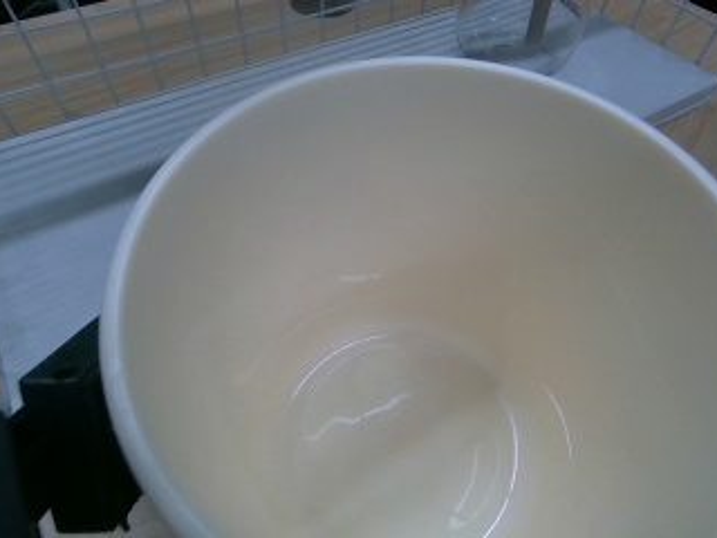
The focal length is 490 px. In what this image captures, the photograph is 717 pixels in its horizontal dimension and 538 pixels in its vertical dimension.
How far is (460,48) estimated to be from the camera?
301mm

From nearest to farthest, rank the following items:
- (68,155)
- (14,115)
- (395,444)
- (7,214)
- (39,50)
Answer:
(395,444)
(7,214)
(68,155)
(14,115)
(39,50)

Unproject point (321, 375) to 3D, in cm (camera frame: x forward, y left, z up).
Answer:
(12.9, 1.0, -2.8)

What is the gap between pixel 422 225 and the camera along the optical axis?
0.116 meters

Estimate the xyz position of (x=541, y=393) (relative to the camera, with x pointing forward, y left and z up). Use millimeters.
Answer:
(115, -43, -30)

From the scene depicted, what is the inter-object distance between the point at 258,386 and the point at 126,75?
271mm

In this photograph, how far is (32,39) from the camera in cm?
32.1

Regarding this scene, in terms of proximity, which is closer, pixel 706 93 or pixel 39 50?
pixel 706 93

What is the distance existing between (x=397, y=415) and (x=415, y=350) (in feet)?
0.065

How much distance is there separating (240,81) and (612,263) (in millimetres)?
242

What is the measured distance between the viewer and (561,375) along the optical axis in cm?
10.8

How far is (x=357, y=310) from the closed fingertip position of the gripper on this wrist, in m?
0.022

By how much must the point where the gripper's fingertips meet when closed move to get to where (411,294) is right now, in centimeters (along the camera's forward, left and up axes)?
(1.9, -0.4, 0.1)

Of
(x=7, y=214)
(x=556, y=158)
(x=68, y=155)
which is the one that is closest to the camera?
(x=556, y=158)

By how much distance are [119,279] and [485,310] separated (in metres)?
0.090

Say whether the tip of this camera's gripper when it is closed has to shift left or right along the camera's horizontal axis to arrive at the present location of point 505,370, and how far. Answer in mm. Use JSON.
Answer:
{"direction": "right", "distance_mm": 28}

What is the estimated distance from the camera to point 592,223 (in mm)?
94

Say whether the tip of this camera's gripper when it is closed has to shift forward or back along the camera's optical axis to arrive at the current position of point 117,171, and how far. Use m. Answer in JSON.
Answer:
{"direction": "forward", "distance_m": 0.117}

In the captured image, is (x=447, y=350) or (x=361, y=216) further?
(x=447, y=350)

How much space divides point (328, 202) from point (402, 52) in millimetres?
229

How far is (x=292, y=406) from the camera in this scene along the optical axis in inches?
4.73

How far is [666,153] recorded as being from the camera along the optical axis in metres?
0.080

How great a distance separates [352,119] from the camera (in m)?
0.094

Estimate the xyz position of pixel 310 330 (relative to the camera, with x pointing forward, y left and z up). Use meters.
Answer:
(0.125, 0.012, -0.016)

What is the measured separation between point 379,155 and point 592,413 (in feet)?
0.221

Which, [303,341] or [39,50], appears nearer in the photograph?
[303,341]

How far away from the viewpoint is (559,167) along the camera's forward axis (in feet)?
0.307
